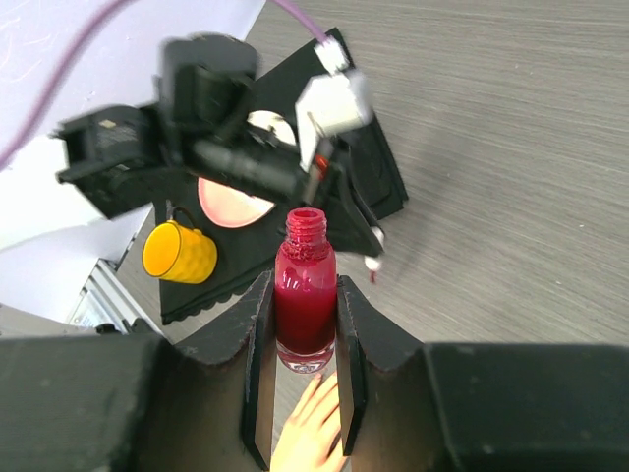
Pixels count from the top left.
camera to the spot at [414, 121] distance pls
Roughly is fine. Answer: That's 53 centimetres.
Assess if the spot at [300, 166] is at a larger distance from the camera than the spot at [371, 87]. (Y/N) Answer: N.
Straight-line distance, the spot at [371, 87] to the spot at [165, 321]? Roughly is fine. Answer: Roughly 52 centimetres in a straight line.
Report the depth value at the spot at [600, 339]. Roughly is fine. Answer: Somewhere near 36 centimetres.
